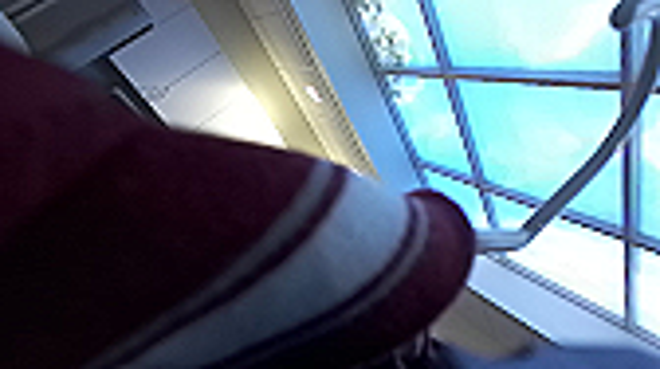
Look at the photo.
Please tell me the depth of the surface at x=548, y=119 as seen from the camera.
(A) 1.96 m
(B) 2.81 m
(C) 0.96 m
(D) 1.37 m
(A) 1.96 m
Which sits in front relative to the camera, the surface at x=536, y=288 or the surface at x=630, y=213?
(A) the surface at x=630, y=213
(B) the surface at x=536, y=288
(A) the surface at x=630, y=213
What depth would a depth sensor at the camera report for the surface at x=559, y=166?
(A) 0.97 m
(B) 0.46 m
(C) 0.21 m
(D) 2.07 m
(D) 2.07 m
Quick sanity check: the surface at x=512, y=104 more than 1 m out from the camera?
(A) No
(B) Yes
(B) Yes
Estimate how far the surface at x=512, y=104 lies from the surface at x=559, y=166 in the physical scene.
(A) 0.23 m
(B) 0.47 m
(B) 0.47 m
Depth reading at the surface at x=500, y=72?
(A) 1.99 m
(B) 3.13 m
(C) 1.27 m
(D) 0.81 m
(A) 1.99 m
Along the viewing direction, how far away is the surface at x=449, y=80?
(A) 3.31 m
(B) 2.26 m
(B) 2.26 m
